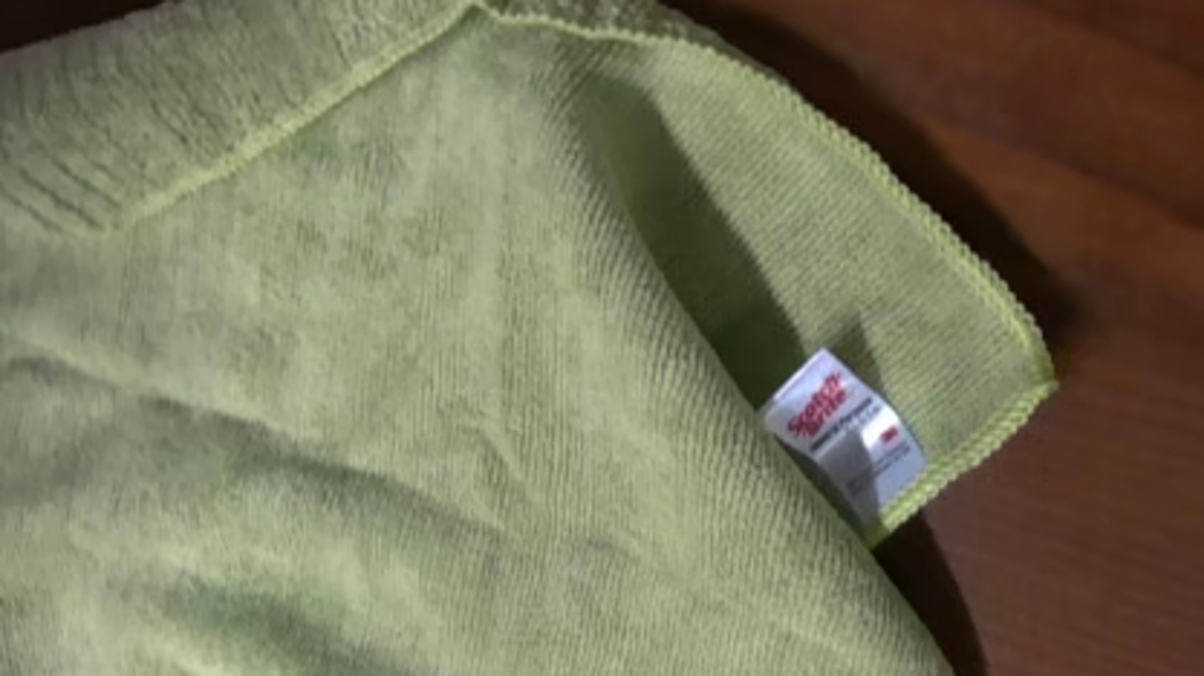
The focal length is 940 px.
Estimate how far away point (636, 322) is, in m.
0.210
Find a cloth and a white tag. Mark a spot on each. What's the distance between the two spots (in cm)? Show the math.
Cloth: at (425, 241), depth ≈ 22.1 cm
White tag: at (830, 417), depth ≈ 21.0 cm
Offset in the image plane ≈ 10.2 cm
Depth offset = 22.1 - 21.0 = 1.1 cm
Distance = sqrt(offset in the image plane^2 + depth offset^2) = sqrt(10.2^2 + 1.1^2) = 10.3 cm
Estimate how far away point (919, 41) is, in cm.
19.2
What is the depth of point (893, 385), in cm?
20.4
